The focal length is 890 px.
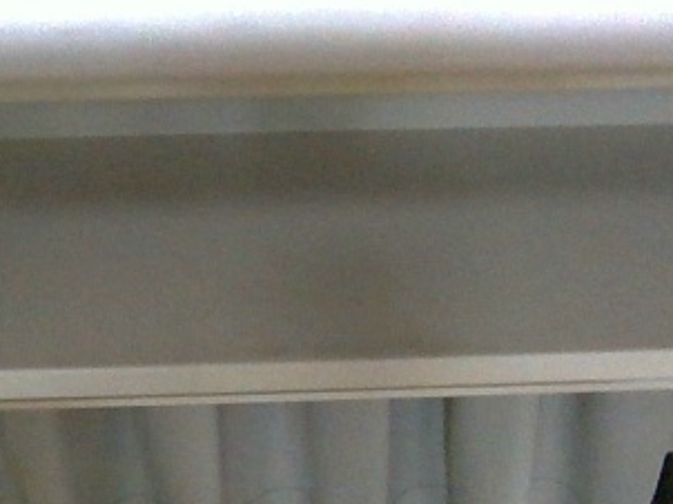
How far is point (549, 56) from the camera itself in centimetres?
22.5

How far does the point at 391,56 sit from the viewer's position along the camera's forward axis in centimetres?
21.8

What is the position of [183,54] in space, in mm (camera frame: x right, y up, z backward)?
(-37, 47, -211)

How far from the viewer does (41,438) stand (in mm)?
789

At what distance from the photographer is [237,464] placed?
2.764ft

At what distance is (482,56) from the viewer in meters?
0.222

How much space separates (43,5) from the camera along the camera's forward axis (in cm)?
20.3

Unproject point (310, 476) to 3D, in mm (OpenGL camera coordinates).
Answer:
(-26, -214, -849)

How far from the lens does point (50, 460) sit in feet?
2.599

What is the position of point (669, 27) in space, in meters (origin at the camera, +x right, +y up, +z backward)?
(0.078, 0.053, -0.228)

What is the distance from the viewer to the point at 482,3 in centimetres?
22.1

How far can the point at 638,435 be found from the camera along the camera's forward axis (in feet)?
2.927
